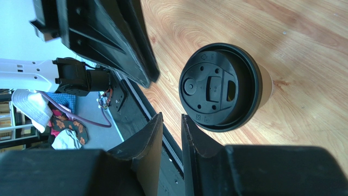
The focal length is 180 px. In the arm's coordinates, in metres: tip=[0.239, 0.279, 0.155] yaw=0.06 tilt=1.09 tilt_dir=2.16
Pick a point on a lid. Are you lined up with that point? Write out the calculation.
Lid: pixel (220, 86)
Where the gripper would land if it went straight down: (197, 113)
Error right in the picture ≈ 0.026 m
Error up in the picture ≈ 0.027 m
Picture right, in the arm's axes = (cos(yaw), sin(yaw)) = (cos(0.06), sin(0.06)) = (0.998, 0.060)
Picture up, in the arm's axes = (-sin(yaw), cos(yaw)) = (-0.060, 0.998)
Move = error right × picture right + error up × picture up = 0.026 × (0.998, 0.060) + 0.027 × (-0.060, 0.998) = (0.024, 0.029) m
Target = tip + move = (0.239, 0.279) + (0.024, 0.029) = (0.263, 0.308) m
Distance to move = √(0.024² + 0.029²) = 0.038 m
Lined up (within 0.02 m)? 0.038 ≥ 0.02, so no
